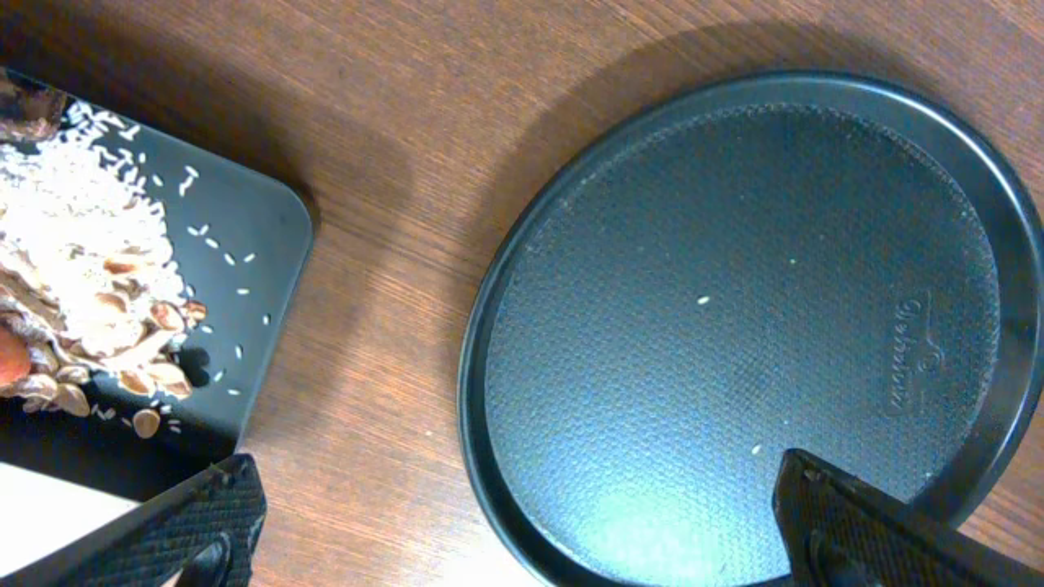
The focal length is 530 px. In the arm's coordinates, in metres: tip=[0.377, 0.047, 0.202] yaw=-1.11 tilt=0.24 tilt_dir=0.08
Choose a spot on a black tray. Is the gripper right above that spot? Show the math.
Black tray: pixel (759, 294)
Spot straight below the gripper: (489, 271)
Error right in the picture ≈ 0.163 m
Error up in the picture ≈ -0.017 m
Picture right, in the arm's axes = (cos(yaw), sin(yaw)) = (cos(-1.11), sin(-1.11)) = (0.445, -0.896)
Picture up, in the arm's axes = (-sin(yaw), cos(yaw)) = (0.896, 0.445)
Move = error right × picture right + error up × picture up = 0.163 × (0.445, -0.896) + (-0.017) × (0.896, 0.445) = (0.057, -0.154) m
New position = tip + move = (0.377, 0.047) + (0.057, -0.154) = (0.434, -0.107) m
Length of the move = √(0.057² + (-0.154)²) = 0.164 m
Lined up (within 0.02 m)? 0.164 ≥ 0.02, so no
